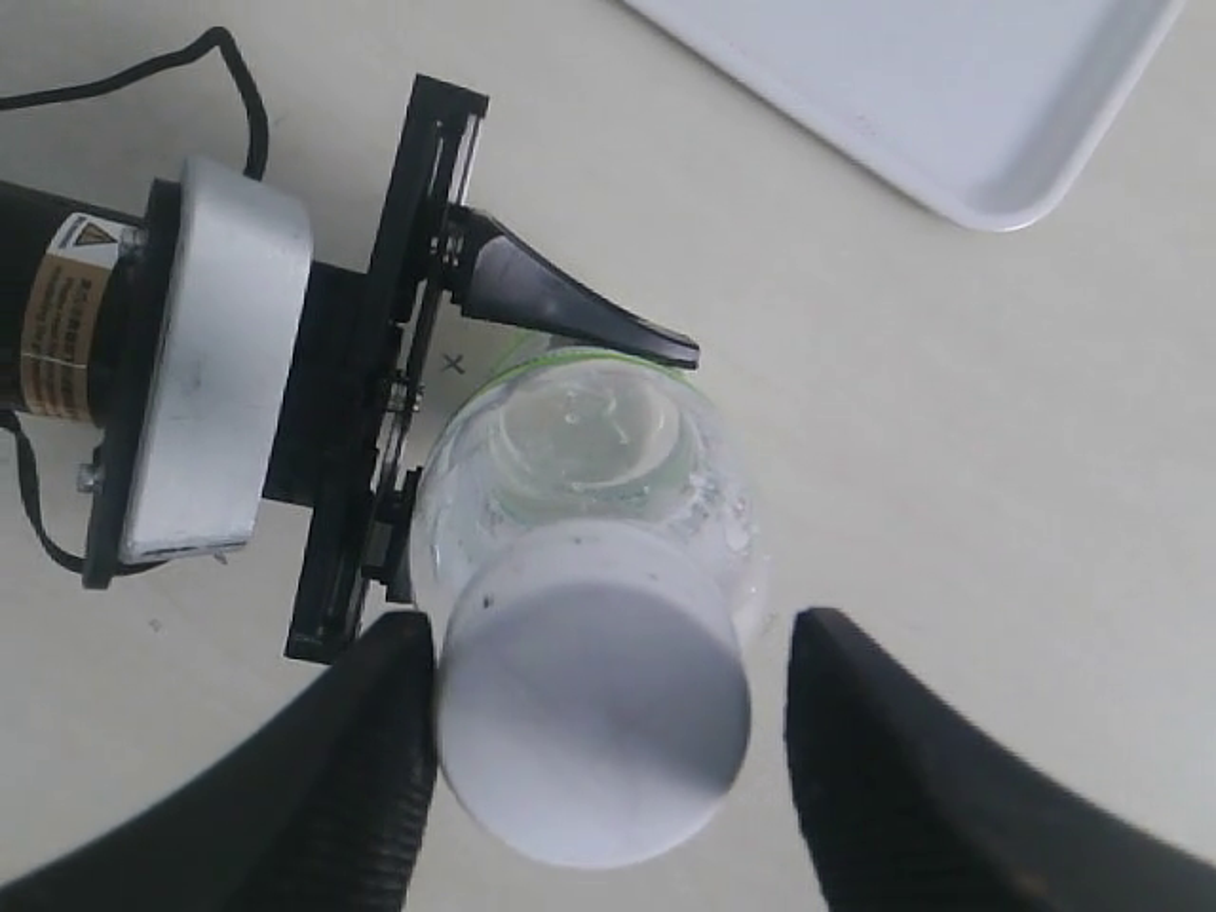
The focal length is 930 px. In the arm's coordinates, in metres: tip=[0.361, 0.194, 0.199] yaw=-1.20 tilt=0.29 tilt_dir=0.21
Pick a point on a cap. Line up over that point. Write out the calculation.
Cap: pixel (593, 722)
Where the gripper would land: (617, 682)
Gap right in the image ≈ -0.005 m
Gap up in the image ≈ 0.002 m
Image right, in the arm's axes = (cos(yaw), sin(yaw)) = (cos(-1.20), sin(-1.20)) = (0.362, -0.932)
Image up, in the arm's axes = (-sin(yaw), cos(yaw)) = (0.932, 0.362)
Move = gap right × image right + gap up × image up = -0.005 × (0.362, -0.932) + 0.002 × (0.932, 0.362) = (0.000, 0.005) m
Goal = tip + move = (0.361, 0.194) + (0.000, 0.005) = (0.361, 0.199) m
Length of the move = √(0.000² + 0.005²) = 0.005 m
Lined up before moving (within 0.02 m)? 0.005 < 0.02, so yes
